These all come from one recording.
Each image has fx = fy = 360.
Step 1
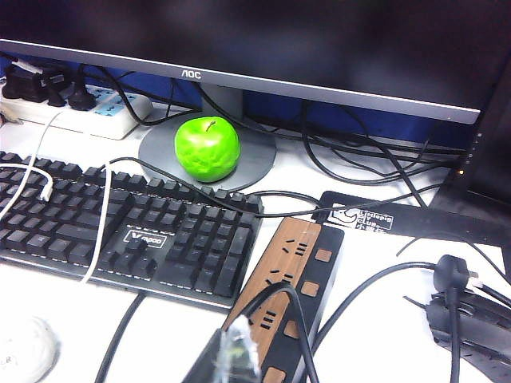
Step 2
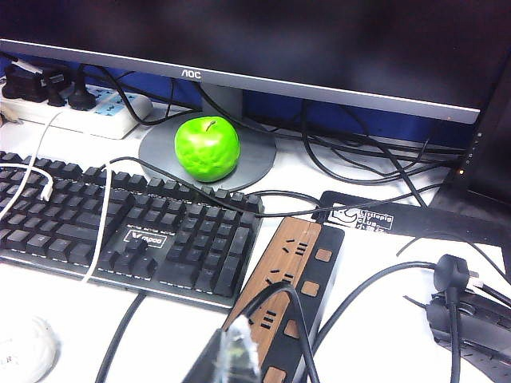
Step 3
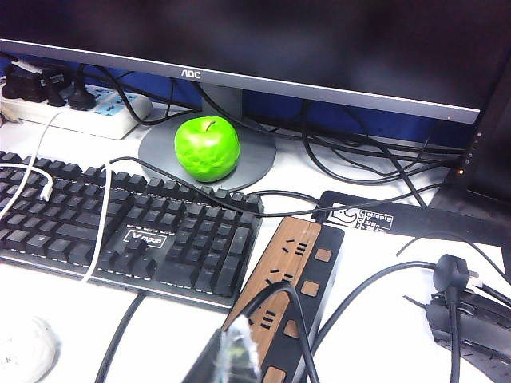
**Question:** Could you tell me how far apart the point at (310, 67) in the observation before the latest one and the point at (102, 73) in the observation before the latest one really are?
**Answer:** 38.1 cm

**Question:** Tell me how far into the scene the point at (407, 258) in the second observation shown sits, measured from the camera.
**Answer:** 39.0 cm

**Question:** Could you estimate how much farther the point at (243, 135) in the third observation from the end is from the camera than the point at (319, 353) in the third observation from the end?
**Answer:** 23.8 cm

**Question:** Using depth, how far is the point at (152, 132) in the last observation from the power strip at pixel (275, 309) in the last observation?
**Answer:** 35.3 cm

